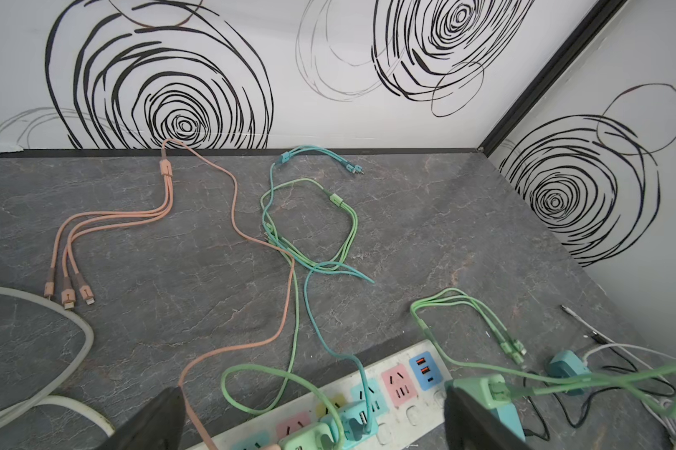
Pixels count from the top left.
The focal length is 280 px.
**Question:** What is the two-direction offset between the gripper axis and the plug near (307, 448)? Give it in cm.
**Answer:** 0.4 to the left, 15.0 down

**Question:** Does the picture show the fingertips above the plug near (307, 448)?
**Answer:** yes

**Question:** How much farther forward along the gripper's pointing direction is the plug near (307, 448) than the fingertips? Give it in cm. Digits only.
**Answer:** 6.8

